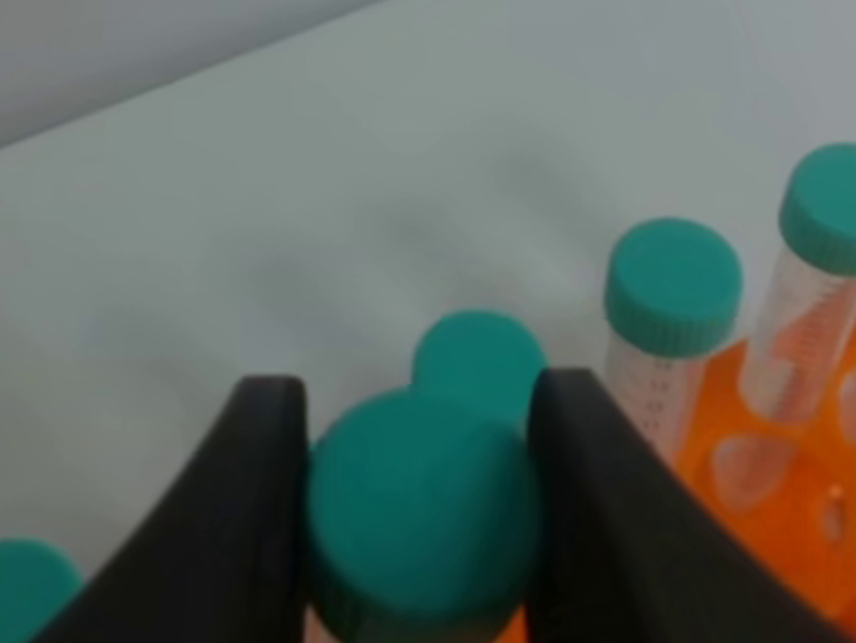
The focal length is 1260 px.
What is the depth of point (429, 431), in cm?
10.3
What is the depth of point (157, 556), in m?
0.088
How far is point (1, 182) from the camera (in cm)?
34.4
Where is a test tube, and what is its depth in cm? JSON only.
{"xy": [673, 274], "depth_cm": 19.0}
